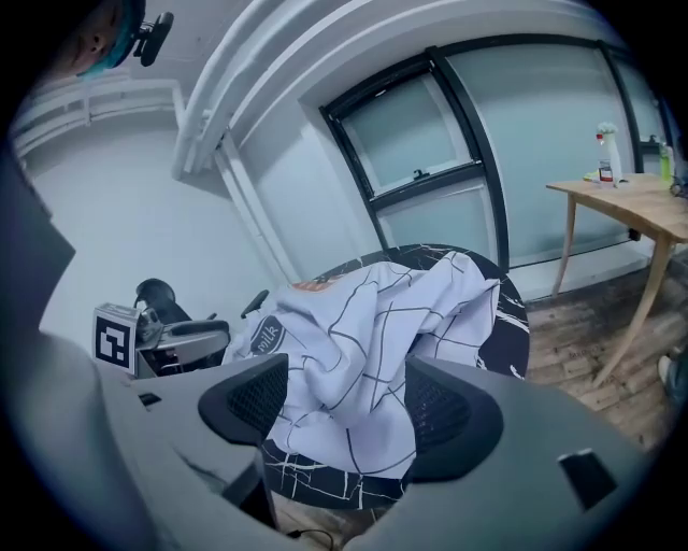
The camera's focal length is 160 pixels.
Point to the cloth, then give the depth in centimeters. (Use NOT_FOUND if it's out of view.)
(x=364, y=322), 14.4 centimetres
